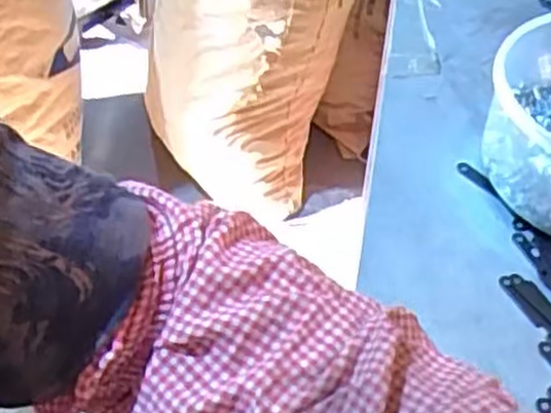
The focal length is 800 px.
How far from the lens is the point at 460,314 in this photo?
42.4cm

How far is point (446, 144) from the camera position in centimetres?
50.4

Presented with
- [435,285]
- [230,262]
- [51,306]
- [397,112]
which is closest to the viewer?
[51,306]

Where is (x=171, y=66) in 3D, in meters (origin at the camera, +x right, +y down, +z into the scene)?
(-0.177, -0.238, 1.352)

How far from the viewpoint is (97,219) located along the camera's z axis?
313mm

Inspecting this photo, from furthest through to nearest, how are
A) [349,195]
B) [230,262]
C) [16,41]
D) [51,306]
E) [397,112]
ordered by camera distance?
1. [349,195]
2. [16,41]
3. [397,112]
4. [230,262]
5. [51,306]

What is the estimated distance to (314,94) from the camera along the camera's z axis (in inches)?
55.85

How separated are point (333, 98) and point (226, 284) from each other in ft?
4.521

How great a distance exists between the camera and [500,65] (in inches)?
18.28

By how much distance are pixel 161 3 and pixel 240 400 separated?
1033 millimetres

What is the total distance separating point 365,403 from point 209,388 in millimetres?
64

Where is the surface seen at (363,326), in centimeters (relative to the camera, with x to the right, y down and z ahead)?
(3.6, 4.9, 32.7)

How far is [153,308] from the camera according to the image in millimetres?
331

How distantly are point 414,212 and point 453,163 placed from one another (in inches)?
1.75

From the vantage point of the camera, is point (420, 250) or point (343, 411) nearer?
point (343, 411)

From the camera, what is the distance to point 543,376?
1.322 feet

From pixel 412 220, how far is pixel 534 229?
69 millimetres

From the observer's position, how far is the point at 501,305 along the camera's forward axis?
42.9 centimetres

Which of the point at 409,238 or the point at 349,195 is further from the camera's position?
the point at 349,195

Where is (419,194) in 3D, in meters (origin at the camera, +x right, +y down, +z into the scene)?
(0.088, -0.007, 0.483)

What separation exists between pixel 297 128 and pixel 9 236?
45.52 inches

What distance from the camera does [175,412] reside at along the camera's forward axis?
12.53 inches

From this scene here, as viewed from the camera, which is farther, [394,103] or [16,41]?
[16,41]
